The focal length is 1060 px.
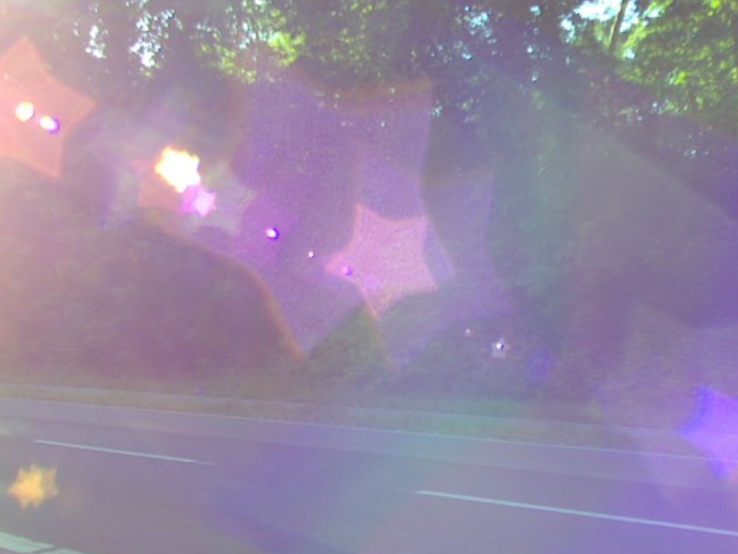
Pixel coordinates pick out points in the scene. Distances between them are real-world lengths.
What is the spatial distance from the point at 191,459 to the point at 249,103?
20.2 m

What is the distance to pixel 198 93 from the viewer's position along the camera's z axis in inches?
1084

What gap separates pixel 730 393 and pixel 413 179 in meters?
15.4

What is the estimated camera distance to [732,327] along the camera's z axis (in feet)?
54.6

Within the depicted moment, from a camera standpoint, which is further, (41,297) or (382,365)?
(41,297)

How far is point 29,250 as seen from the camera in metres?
28.1

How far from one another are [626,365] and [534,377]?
1.53 metres

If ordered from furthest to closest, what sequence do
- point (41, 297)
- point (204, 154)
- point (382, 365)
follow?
point (41, 297), point (204, 154), point (382, 365)

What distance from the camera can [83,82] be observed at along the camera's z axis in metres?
34.0

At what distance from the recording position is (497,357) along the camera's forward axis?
20236 mm

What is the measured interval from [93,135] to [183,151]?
299 cm

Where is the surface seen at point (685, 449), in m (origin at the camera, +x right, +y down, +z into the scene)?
(3.22, 1.71, 10.63)

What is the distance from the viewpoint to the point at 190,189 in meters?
26.7

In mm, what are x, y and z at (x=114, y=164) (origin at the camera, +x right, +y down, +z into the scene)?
(-7305, -3117, 31137)

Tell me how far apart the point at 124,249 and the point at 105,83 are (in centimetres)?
725

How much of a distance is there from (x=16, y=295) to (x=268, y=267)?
912 cm

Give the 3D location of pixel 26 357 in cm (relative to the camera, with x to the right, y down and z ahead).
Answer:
(-946, 218, 2995)

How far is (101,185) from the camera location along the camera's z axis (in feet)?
118

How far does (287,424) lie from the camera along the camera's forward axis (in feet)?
45.6

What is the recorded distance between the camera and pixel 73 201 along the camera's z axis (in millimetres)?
30511

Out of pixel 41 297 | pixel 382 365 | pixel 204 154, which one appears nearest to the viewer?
pixel 382 365
